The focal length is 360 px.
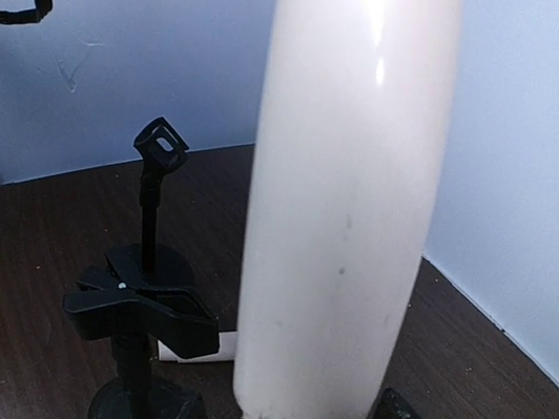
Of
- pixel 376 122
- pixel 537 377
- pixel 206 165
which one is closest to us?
pixel 376 122

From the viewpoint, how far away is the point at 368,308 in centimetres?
6.1

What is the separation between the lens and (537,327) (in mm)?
508

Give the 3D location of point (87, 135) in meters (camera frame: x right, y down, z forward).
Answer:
(-0.360, -0.139, 0.595)

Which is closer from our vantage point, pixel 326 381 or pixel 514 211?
pixel 326 381

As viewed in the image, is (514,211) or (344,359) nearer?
(344,359)

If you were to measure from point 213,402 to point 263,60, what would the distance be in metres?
0.683

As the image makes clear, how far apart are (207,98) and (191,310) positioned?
650 mm

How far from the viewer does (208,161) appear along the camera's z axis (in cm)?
69.7

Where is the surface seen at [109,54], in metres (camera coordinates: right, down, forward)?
(-0.293, -0.269, 0.528)

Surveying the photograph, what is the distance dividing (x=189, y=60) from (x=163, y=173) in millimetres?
407

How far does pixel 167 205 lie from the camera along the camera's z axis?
22.02 inches

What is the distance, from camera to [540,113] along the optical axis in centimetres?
45.8

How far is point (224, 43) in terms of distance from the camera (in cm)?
66.5

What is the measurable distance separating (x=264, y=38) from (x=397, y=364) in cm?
67.7

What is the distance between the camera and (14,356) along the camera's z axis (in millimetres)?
287

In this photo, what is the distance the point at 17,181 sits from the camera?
0.535 meters

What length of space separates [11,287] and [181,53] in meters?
0.498

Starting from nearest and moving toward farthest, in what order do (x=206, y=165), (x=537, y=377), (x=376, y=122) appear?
1. (x=376, y=122)
2. (x=537, y=377)
3. (x=206, y=165)

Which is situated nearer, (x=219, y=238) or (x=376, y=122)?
(x=376, y=122)

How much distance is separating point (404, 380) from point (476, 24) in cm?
58.7

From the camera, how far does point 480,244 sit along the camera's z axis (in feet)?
1.907

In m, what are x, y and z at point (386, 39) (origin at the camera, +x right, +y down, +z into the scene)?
(0.017, -0.027, 0.051)
